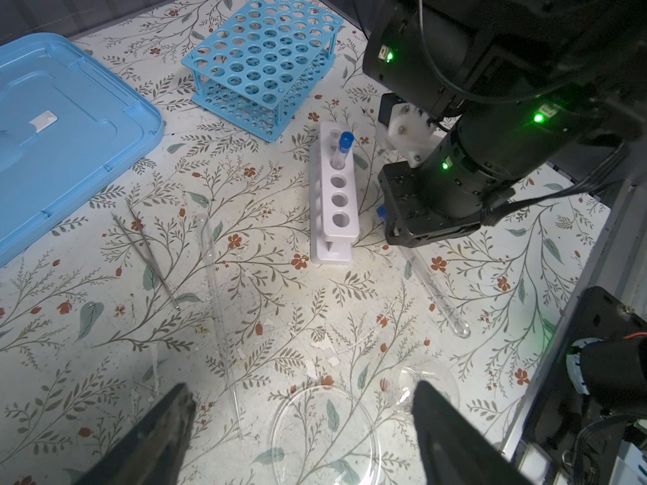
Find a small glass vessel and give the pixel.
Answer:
(442,379)

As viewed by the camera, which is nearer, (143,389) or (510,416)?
(143,389)

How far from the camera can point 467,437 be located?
0.235 feet

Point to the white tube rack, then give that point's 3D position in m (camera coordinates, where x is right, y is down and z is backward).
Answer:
(334,197), at (0.011, -0.045, -0.291)

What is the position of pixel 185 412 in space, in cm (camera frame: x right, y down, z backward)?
(-4.6, 5.2, -8.6)

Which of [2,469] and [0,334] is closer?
[2,469]

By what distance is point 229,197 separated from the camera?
1.036 feet

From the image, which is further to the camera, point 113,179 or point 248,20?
point 248,20

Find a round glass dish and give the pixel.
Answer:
(326,437)

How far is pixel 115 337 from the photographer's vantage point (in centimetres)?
23.8

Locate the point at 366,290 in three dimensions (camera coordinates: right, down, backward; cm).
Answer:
(4.6, 4.9, -30.2)

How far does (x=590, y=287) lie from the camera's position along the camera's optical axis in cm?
34.9

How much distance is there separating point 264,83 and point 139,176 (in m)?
0.180

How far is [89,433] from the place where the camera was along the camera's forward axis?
0.208 m

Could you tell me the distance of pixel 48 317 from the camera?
0.763ft

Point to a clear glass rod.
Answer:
(219,310)

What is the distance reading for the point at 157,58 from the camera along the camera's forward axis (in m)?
0.382

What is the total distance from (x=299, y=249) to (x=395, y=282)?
11.2 cm

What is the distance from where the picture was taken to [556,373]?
29.8cm

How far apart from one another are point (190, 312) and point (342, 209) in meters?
0.179

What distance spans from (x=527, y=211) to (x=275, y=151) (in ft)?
1.124
